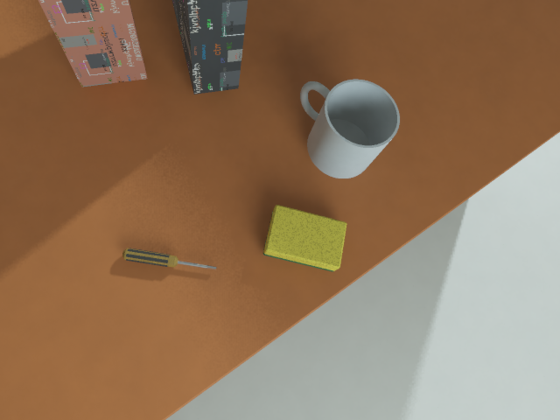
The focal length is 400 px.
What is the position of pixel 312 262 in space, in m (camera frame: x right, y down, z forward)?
(0.038, 0.062, 0.468)

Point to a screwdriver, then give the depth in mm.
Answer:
[157,259], 449 mm

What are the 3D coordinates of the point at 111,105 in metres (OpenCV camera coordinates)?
(-0.215, -0.133, 0.513)

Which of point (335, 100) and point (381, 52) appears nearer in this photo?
point (335, 100)

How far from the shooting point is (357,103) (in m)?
0.518

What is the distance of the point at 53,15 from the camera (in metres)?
0.404

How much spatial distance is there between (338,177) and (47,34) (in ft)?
1.398

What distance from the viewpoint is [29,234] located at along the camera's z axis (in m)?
0.448

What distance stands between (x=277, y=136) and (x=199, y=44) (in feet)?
0.494

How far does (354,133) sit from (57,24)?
37.1 centimetres

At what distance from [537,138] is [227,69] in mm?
471

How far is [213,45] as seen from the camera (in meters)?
0.458

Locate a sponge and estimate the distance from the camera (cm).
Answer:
(305, 238), 47.2 cm

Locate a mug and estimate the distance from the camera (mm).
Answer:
[353,121], 553 mm

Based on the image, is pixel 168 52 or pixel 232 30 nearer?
pixel 232 30

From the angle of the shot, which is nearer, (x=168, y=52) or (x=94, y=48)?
(x=94, y=48)

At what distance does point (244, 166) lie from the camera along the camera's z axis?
1.693ft

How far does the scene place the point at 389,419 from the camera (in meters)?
1.071

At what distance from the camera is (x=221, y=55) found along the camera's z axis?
478 mm

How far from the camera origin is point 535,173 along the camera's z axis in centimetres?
140.2
